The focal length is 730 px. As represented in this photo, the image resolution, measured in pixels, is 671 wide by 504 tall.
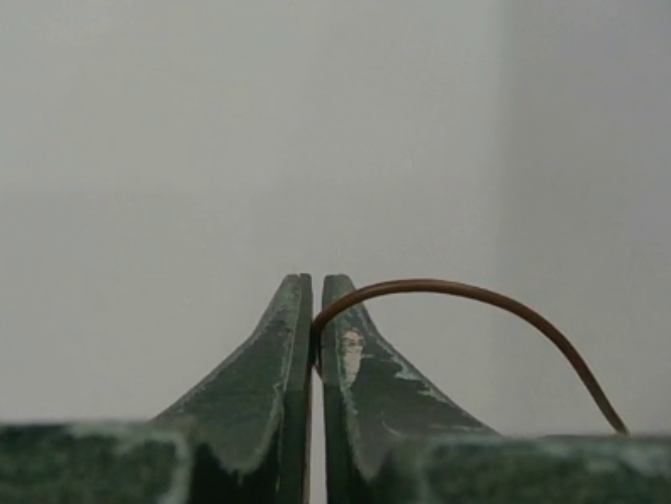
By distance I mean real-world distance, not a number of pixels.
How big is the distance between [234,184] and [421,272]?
0.625 feet

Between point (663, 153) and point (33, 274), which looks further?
point (663, 153)

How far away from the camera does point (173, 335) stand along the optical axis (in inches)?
20.96

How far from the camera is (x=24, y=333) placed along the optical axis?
0.481 metres

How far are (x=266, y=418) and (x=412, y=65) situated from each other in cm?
57.2

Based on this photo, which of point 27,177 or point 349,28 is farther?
point 349,28

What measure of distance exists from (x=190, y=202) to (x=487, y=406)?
344 millimetres

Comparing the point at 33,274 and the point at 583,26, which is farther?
the point at 583,26

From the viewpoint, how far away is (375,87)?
601 millimetres

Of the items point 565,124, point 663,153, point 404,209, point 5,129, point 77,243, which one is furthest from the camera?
point 663,153

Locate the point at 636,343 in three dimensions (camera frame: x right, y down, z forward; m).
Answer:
(0.322, 0.097, 0.794)

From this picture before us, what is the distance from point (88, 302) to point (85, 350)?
0.106 feet

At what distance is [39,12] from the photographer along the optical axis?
46.5cm

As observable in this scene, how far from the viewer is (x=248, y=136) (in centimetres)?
54.8

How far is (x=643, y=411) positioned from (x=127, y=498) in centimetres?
86.1

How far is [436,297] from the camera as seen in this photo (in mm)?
652

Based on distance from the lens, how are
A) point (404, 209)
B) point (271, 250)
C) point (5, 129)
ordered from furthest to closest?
1. point (404, 209)
2. point (271, 250)
3. point (5, 129)

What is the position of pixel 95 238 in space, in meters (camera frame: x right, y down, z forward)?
(-0.164, -0.010, 0.498)

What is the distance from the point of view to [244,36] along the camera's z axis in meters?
0.539

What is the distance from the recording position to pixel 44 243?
482 millimetres

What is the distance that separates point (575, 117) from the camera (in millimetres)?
722

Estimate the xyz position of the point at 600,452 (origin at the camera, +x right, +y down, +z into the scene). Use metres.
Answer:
(0.012, 0.009, 0.034)

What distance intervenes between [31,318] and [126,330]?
0.064 meters
